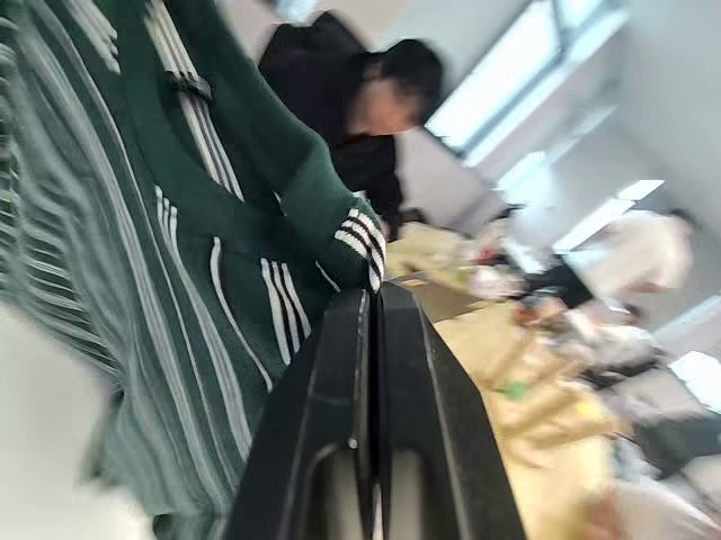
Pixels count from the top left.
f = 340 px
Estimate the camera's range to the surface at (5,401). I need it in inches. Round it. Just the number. 12
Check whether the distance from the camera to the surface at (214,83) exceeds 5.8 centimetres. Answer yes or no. Yes
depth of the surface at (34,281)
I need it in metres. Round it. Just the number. 0.21
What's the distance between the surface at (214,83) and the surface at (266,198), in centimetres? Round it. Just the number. 5
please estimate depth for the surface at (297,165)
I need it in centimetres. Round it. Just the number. 11
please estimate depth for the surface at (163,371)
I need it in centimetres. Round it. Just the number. 15
